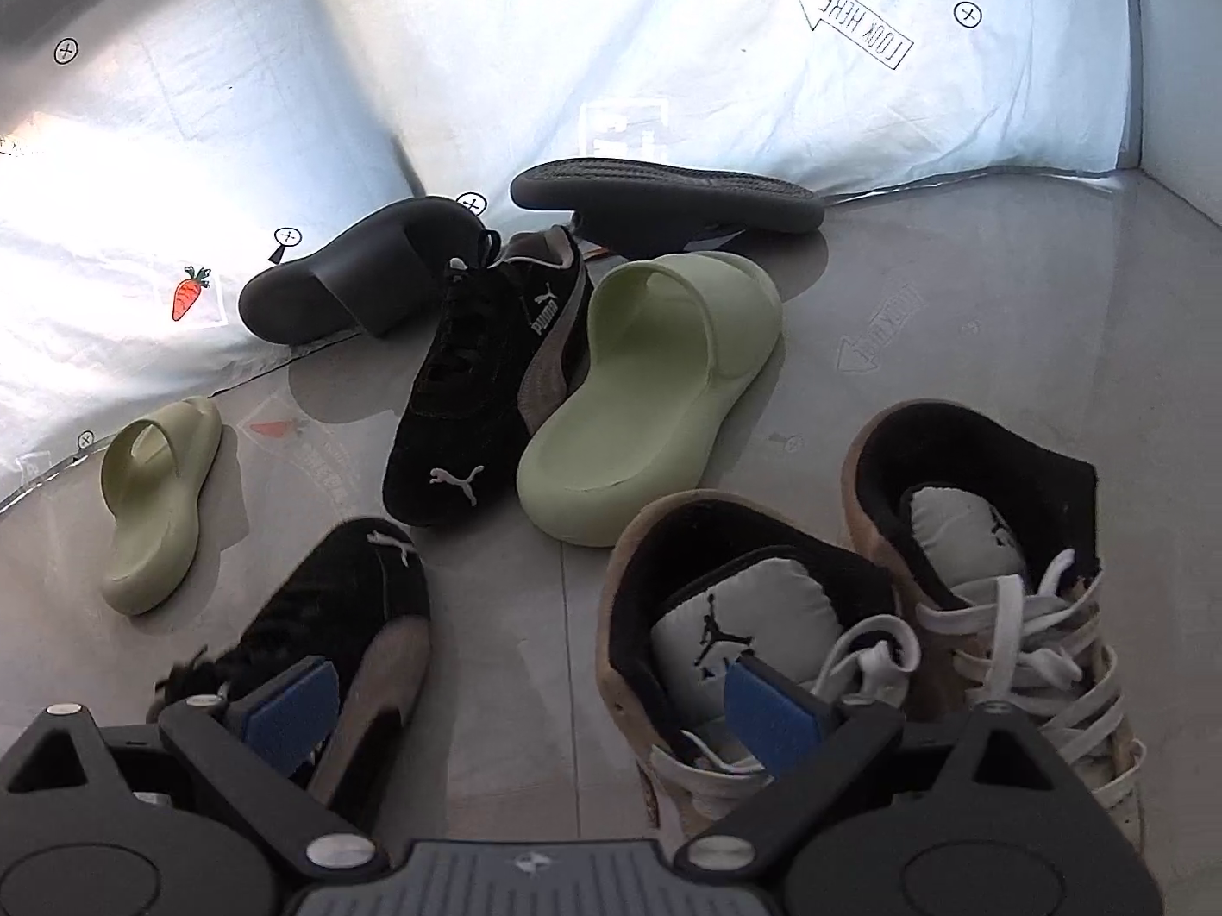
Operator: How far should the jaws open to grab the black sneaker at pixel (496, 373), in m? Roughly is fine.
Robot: roughly 0.09 meters
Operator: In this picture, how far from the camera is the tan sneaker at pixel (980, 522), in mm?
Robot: roughly 194 millimeters
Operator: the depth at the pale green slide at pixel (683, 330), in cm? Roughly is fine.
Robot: roughly 38 centimeters
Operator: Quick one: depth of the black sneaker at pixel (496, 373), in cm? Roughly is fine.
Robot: roughly 38 centimeters
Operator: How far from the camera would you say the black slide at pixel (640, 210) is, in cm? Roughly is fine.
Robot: roughly 46 centimeters
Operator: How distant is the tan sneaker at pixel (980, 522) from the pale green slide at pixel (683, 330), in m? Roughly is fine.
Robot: roughly 0.23 meters
